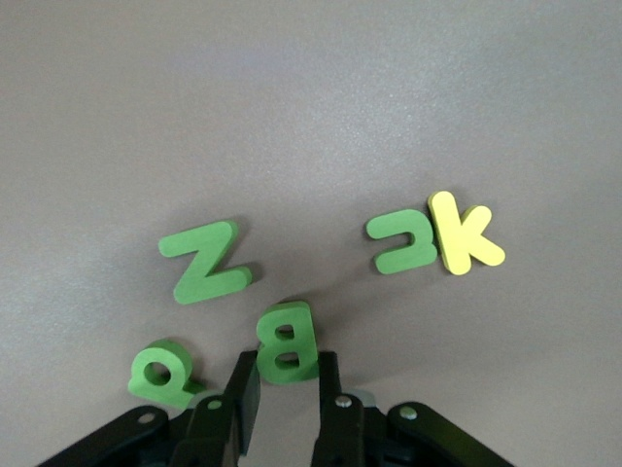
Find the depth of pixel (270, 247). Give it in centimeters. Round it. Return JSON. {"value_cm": 16}
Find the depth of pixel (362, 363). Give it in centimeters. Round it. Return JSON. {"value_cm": 16}
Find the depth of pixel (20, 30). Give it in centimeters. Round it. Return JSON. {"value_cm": 15}
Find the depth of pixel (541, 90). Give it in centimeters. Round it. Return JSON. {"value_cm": 14}
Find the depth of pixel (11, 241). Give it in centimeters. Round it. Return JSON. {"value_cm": 16}
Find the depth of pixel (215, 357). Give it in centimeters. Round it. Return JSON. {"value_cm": 16}
